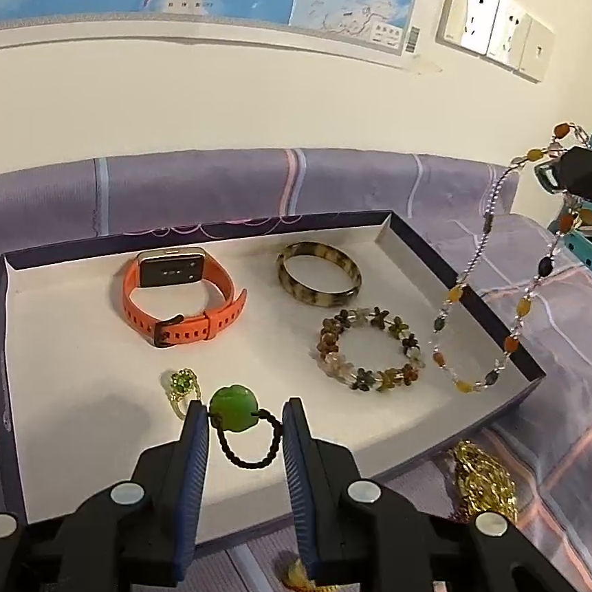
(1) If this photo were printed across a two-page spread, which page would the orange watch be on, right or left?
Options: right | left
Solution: left
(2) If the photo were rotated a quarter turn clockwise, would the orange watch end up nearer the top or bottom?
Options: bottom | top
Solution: top
